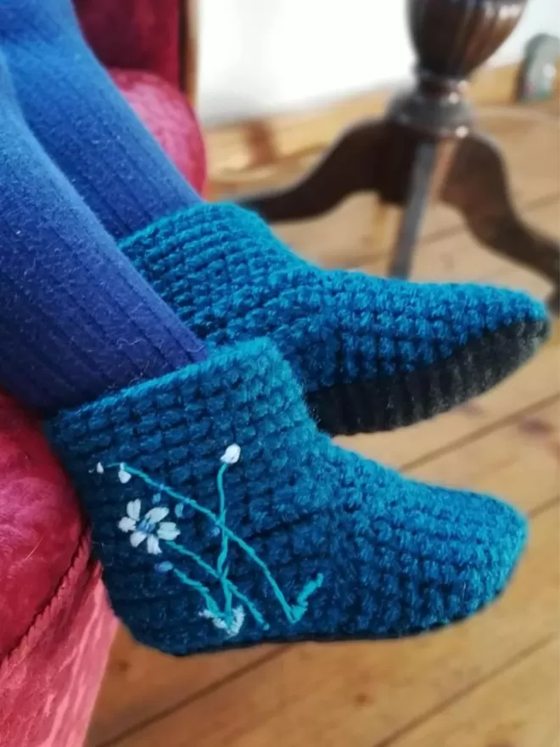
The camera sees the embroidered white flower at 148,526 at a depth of 516 mm.
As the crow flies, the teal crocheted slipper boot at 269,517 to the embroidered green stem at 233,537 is 16 mm.
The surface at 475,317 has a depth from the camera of 566 mm.
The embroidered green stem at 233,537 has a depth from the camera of 525 mm.
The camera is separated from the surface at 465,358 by 570 mm.
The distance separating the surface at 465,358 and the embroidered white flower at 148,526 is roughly 157 mm.
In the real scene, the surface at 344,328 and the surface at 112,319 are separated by 101 mm, point to point.
